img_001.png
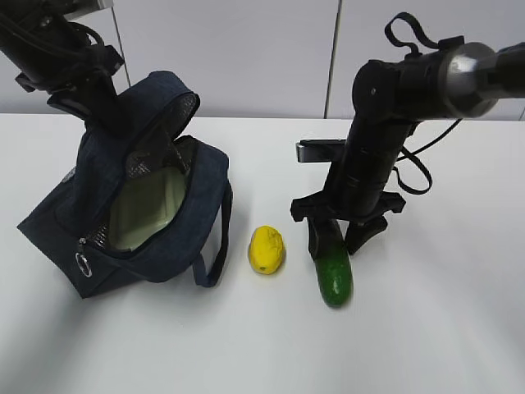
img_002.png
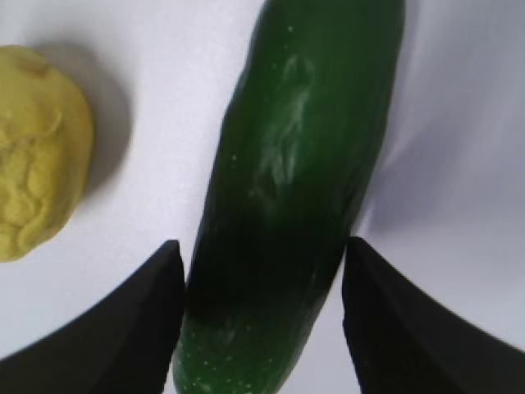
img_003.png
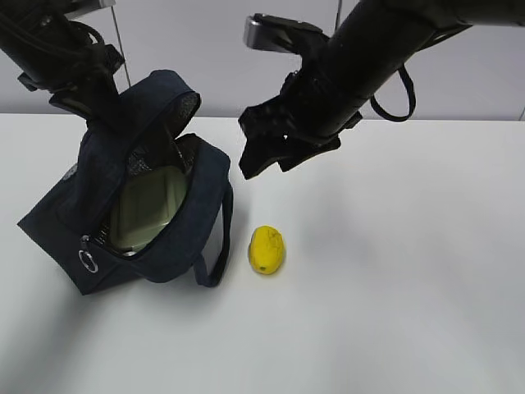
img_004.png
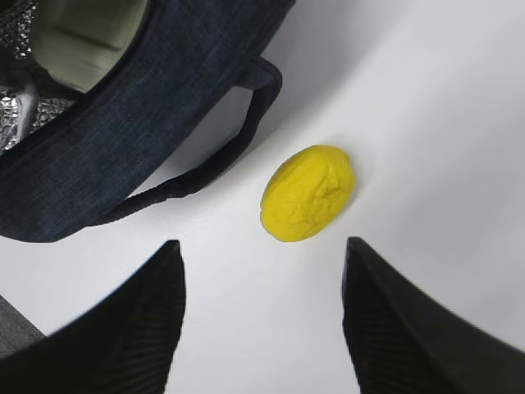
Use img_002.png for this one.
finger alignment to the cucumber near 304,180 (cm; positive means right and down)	[+1, -3]
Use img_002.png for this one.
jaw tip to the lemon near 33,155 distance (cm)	7
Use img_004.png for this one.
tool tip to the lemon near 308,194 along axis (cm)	11
